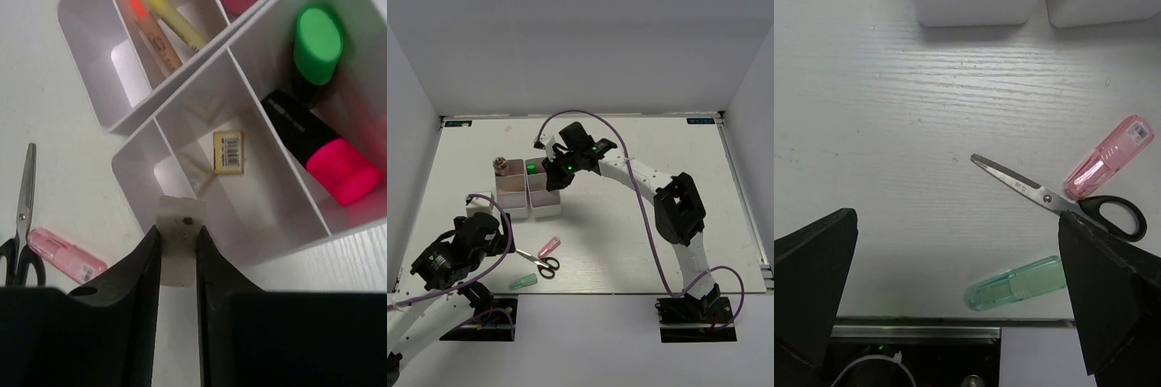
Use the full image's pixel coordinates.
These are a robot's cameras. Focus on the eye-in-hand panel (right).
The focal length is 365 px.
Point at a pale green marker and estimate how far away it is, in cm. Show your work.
Pixel: (1015, 282)
Opposite edges: (1010, 270), (1019, 301)
Apparent size = √((1019 - 1010)² + (301 - 270)²) = 32 px
Actual size ≈ 2.5 cm
Depth = focal length × actual size / apparent size = 365 × 2.5 / 32 = 28.5 cm
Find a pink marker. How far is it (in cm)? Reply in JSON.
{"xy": [1109, 157], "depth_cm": 29.4}
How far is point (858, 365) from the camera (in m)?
0.28
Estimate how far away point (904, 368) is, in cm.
28.8
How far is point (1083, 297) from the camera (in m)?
0.12
